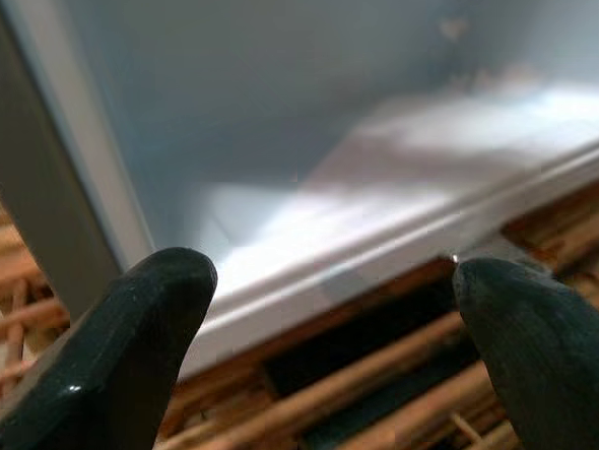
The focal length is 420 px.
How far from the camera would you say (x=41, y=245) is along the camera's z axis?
5.68 inches

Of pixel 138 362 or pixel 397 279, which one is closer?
pixel 138 362

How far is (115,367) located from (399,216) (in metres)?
0.19

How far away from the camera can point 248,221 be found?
231 millimetres

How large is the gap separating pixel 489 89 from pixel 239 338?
31.4 centimetres

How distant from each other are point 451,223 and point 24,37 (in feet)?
0.72

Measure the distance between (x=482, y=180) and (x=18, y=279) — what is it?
294 millimetres

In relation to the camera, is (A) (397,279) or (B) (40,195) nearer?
(B) (40,195)

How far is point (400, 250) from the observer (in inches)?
9.28

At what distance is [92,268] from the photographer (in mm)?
152

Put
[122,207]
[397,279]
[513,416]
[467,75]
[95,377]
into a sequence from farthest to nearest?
[467,75] > [397,279] > [122,207] > [513,416] > [95,377]

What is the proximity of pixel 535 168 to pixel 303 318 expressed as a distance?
0.18m

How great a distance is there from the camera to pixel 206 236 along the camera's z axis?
21.9 cm

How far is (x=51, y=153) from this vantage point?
124 millimetres

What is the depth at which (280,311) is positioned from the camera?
21.2 cm

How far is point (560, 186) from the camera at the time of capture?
0.913ft

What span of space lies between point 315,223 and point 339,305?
4.8cm

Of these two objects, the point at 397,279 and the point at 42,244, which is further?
the point at 397,279

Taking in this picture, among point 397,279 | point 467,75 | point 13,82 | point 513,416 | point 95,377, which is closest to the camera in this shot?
point 95,377

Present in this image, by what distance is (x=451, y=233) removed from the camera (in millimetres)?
250

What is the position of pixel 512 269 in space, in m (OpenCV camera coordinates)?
(0.044, 0.009, 0.085)

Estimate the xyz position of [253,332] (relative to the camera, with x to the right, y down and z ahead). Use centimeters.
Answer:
(-2.4, 5.5, 21.0)

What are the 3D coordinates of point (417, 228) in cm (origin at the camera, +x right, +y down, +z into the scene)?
(6.8, 0.2, 23.8)
